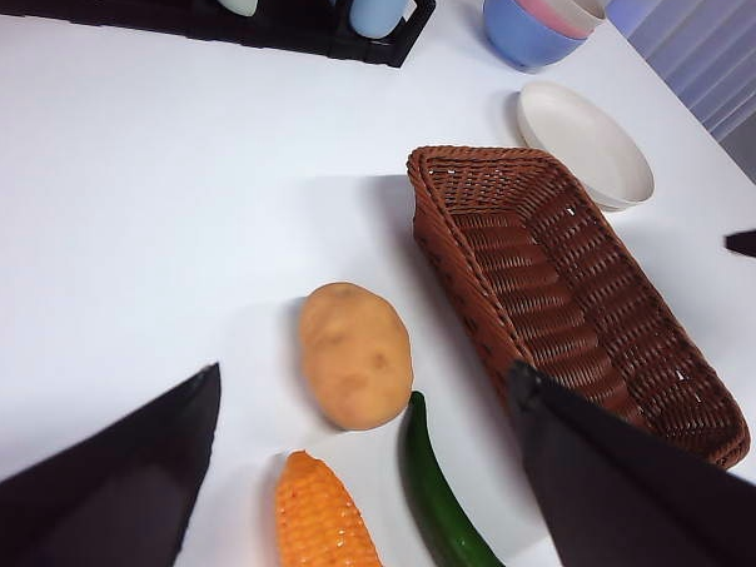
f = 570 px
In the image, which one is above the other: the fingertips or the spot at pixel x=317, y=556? the fingertips
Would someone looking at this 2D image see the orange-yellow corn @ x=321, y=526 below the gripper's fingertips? yes
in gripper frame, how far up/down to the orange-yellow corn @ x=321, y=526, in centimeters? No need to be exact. down 13 cm
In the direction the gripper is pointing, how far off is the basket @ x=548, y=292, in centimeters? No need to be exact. 33 cm
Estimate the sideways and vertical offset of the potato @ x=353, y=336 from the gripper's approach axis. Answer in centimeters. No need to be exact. left 1 cm; down 7 cm
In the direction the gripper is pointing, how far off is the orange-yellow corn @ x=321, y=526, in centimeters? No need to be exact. 9 cm
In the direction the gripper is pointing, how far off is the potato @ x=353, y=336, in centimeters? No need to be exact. 17 cm
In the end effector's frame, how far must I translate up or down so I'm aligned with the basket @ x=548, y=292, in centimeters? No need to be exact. down 12 cm
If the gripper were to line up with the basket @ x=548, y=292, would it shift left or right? right
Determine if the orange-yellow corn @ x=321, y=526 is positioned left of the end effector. yes
